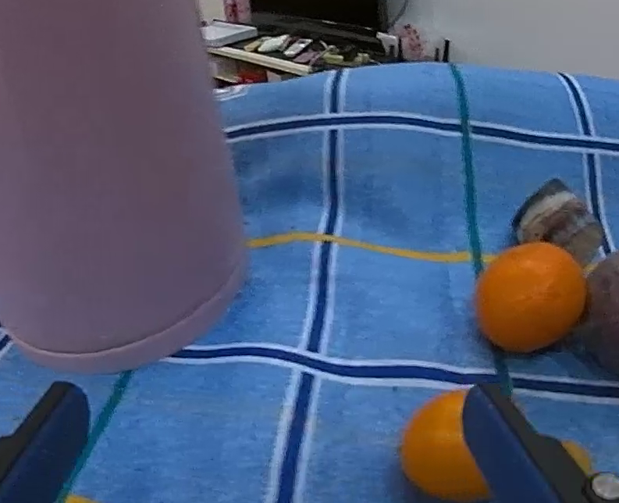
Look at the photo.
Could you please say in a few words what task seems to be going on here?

Possibly picking up an orange fruit

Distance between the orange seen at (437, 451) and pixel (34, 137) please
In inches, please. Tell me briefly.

It comes to 6.3 inches.

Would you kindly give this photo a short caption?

Gripper over fruit on a blue checked cloth

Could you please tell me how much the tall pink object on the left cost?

I'm afraid I can't tell its price from the photo.

